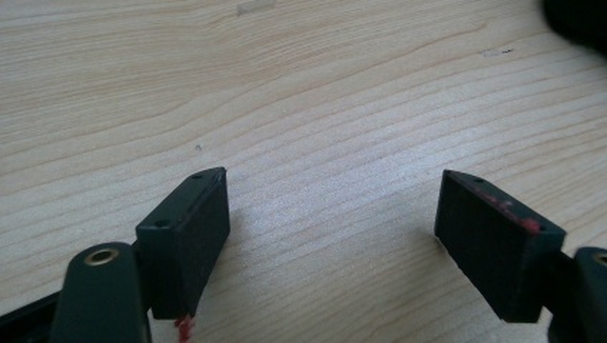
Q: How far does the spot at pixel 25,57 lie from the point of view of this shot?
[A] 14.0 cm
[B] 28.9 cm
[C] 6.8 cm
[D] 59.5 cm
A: [A]
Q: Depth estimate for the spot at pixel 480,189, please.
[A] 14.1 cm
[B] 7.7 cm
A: [B]
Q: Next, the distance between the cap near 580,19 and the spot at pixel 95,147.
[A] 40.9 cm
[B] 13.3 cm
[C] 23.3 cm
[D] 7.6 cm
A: [C]
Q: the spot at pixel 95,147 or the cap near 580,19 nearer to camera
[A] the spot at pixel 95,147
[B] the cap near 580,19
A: [A]
